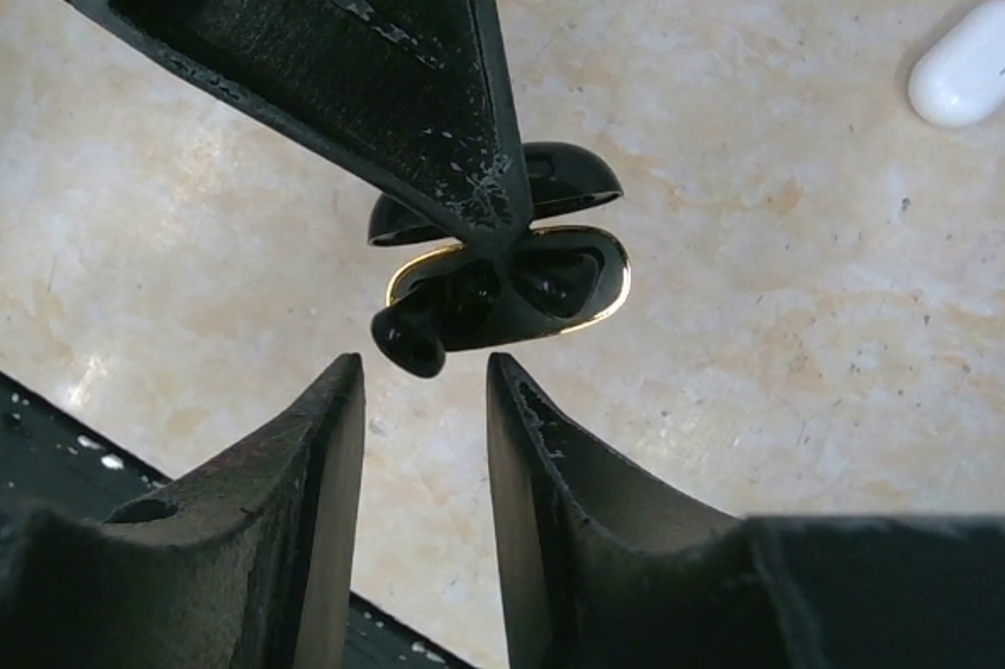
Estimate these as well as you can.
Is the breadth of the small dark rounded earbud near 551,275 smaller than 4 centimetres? Yes
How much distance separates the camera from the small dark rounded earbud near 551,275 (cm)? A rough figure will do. It's about 16 centimetres away.
